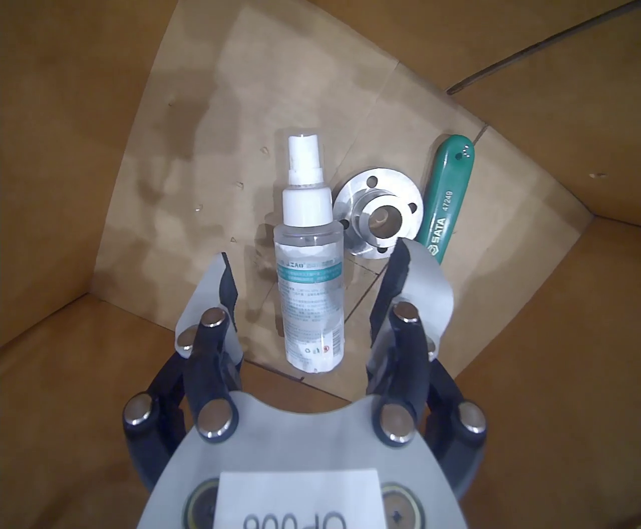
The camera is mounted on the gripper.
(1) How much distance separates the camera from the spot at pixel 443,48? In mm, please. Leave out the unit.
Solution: 104
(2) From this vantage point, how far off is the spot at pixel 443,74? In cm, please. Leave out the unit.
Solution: 11.8
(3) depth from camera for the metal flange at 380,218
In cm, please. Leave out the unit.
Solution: 15.0
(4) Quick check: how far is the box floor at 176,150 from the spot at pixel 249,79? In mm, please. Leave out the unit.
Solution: 58
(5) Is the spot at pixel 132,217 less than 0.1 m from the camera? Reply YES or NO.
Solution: NO
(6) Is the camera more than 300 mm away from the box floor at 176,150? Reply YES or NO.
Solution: NO
